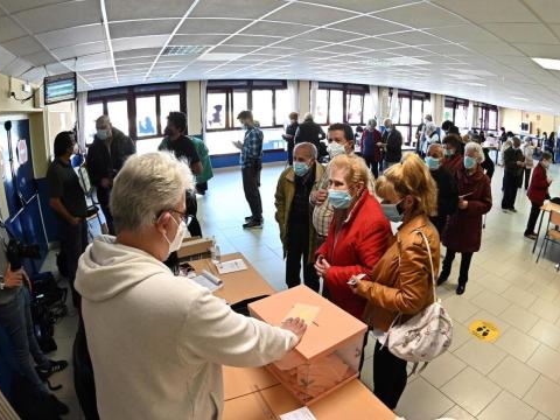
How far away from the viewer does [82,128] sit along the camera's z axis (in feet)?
30.1

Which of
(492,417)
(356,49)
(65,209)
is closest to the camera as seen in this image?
(492,417)

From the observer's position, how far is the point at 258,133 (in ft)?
18.8

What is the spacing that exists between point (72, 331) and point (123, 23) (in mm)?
2938

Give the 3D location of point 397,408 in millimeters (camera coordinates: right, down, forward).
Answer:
(849, 1441, 2497)

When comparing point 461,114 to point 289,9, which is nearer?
point 289,9

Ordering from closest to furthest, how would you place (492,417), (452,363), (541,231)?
1. (492,417)
2. (452,363)
3. (541,231)

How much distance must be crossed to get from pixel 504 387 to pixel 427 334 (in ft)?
5.61

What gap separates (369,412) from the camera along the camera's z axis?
134cm

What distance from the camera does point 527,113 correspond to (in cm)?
2095

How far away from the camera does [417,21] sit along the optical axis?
128 inches

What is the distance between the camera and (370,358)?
2.99 metres

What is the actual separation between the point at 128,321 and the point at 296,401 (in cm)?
84

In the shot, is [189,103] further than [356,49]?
Yes

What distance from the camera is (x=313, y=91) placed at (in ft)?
40.4

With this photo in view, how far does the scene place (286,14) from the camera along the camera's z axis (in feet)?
11.0

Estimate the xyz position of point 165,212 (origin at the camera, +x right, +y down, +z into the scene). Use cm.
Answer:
(-33, 1, 100)

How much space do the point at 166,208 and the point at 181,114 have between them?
3405 millimetres

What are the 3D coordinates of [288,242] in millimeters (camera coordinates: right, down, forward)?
(83, 307, 3308)

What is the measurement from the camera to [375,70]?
7.91 m

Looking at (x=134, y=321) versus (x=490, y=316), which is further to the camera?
(x=490, y=316)

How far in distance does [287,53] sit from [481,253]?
4.45 m

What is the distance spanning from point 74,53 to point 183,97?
6.62m
